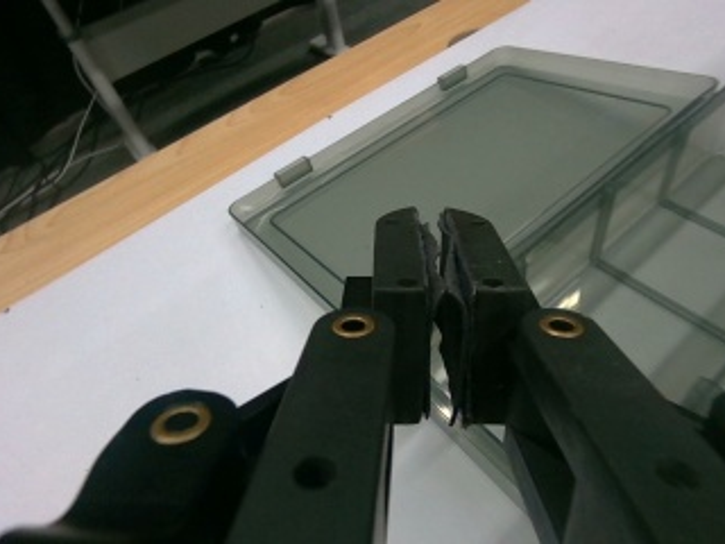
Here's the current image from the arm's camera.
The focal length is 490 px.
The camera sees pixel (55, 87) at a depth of 1678 millimeters.
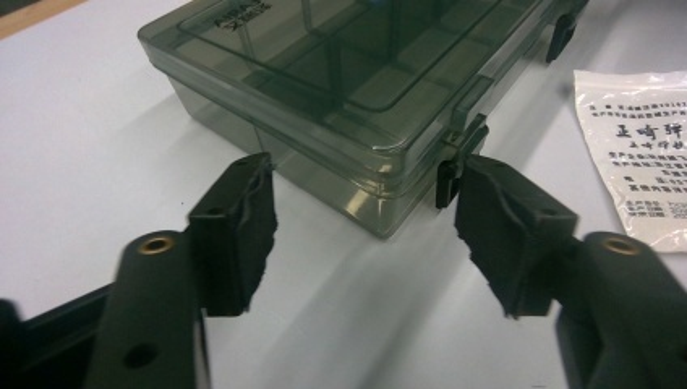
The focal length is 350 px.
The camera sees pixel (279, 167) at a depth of 152 millimeters.
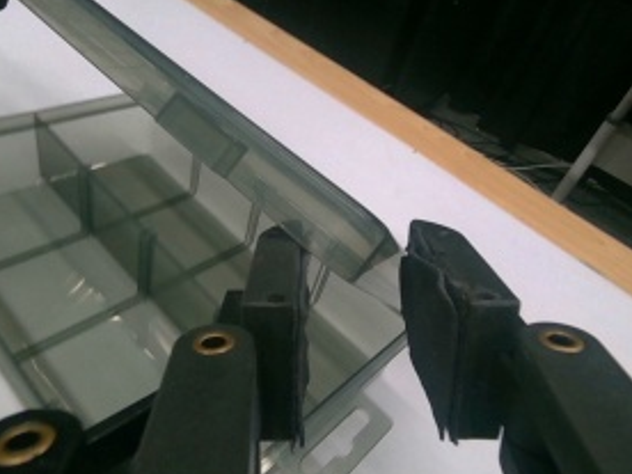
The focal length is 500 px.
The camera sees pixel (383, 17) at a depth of 1386 millimeters.
